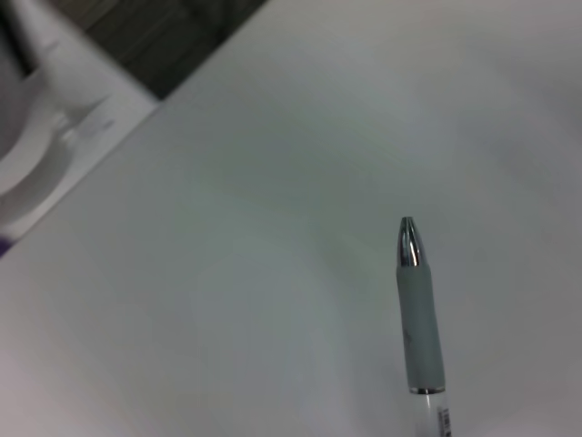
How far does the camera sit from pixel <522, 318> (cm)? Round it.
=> 24 centimetres
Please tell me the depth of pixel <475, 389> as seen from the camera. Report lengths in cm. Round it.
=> 23 centimetres
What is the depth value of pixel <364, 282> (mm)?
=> 233 millimetres
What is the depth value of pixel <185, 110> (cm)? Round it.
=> 24 centimetres
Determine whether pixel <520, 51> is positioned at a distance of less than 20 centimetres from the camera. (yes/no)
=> No
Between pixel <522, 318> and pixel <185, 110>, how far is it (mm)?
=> 172 millimetres
